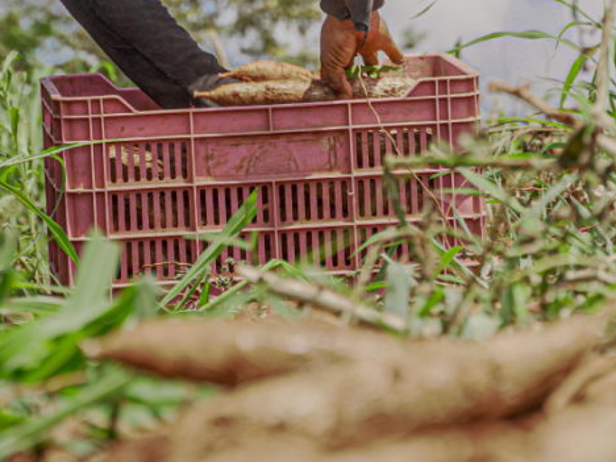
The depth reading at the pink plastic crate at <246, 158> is 1.52 m.
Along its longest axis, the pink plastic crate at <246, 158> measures 0.57 m.
